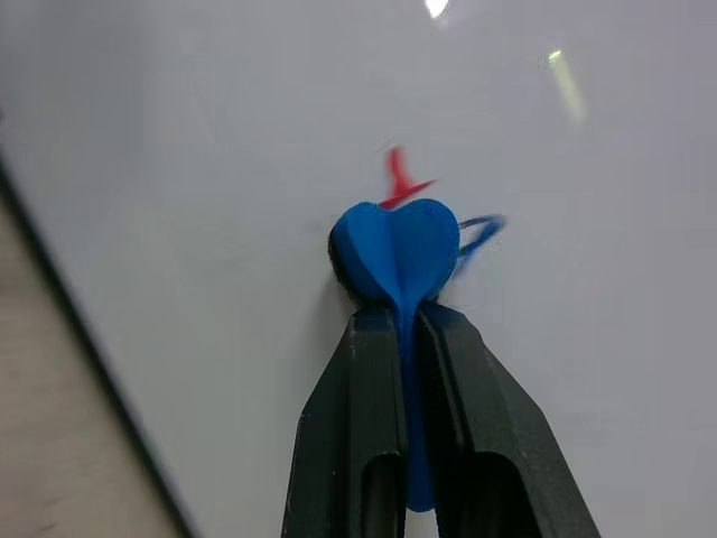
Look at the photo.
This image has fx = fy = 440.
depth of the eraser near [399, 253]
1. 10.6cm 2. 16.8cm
1
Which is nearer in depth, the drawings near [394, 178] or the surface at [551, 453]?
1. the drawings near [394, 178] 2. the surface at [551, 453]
2
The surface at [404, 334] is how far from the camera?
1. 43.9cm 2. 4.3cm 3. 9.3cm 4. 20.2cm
3
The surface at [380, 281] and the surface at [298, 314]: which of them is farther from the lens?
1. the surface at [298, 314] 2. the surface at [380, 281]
1
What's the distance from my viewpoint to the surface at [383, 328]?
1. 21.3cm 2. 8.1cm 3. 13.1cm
2
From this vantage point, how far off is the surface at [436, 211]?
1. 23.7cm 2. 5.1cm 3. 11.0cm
3
